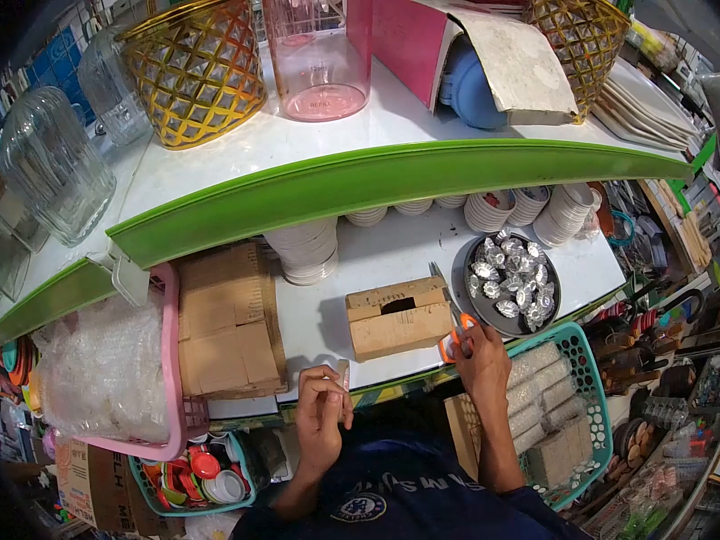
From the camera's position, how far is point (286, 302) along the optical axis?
1.593 ft

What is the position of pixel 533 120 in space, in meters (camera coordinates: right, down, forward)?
(0.099, -0.087, 0.118)

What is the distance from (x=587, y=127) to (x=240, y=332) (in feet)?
1.564

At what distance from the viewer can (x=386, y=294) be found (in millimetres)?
342

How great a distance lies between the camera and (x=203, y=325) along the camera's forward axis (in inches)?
13.10

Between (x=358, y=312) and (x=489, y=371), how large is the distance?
0.207 metres

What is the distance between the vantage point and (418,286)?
348 millimetres

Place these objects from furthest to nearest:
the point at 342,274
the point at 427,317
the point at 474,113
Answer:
1. the point at 342,274
2. the point at 427,317
3. the point at 474,113

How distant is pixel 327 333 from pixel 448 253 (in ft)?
0.909

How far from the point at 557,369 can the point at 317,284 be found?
63.3cm

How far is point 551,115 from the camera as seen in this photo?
0.372 feet

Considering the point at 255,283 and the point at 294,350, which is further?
the point at 294,350

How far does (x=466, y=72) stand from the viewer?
0.384 feet

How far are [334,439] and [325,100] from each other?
1.036 ft

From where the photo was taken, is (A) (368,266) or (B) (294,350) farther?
(A) (368,266)

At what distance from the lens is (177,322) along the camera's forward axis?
33.6 cm

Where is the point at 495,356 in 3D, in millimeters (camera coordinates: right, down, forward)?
(197, 129, 356)

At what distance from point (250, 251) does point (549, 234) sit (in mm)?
578

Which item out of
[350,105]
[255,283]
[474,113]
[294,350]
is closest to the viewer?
[474,113]

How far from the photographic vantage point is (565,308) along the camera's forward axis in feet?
1.559

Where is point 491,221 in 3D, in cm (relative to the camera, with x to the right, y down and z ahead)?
(25.5, -9.5, 48.8)

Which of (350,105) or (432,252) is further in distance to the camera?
(432,252)

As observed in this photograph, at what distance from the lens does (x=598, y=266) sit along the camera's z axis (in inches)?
19.17
